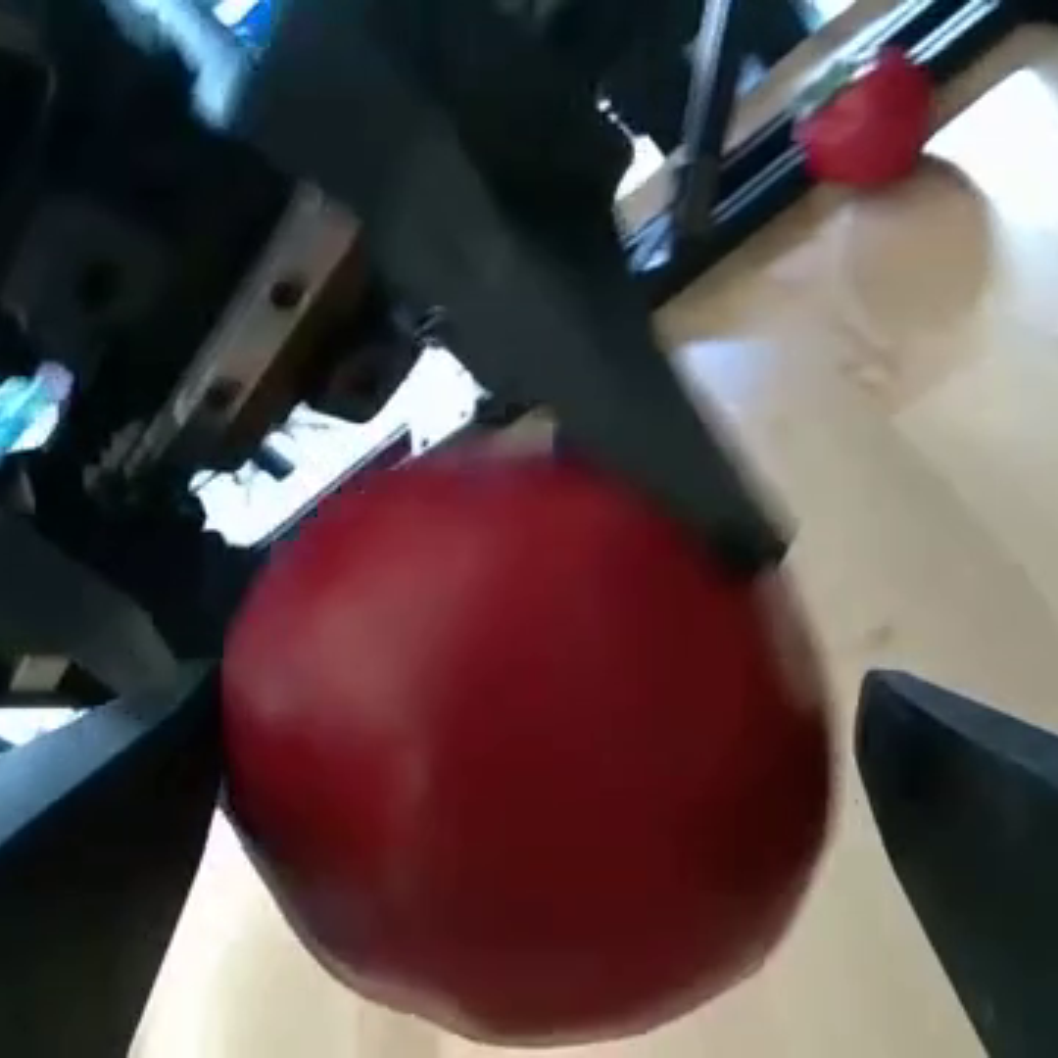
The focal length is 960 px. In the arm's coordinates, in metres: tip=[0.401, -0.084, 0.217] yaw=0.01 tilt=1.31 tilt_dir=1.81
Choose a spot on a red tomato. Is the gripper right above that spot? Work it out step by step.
Red tomato: pixel (527, 736)
Going straight down, the gripper lands at: (554, 704)
Error right in the picture ≈ 0.010 m (measured parallel to the ground, though from here the point appears left of the landing spot)
Error up in the picture ≈ -0.022 m
Picture right, in the arm's axes = (cos(yaw), sin(yaw)) = (cos(0.01), sin(0.01)) = (1.000, 0.010)
Picture up, in the arm's axes = (-sin(yaw), cos(yaw)) = (-0.010, 1.000)
Move = error right × picture right + error up × picture up = 0.010 × (1.000, 0.010) + (-0.022) × (-0.010, 1.000) = (0.010, -0.022) m
Goal = tip + move = (0.401, -0.084) + (0.010, -0.022) = (0.411, -0.106) m
Distance to move = √(0.010² + (-0.022)²) = 0.024 m
Lined up (within 0.02 m)? 0.024 ≥ 0.02, so no
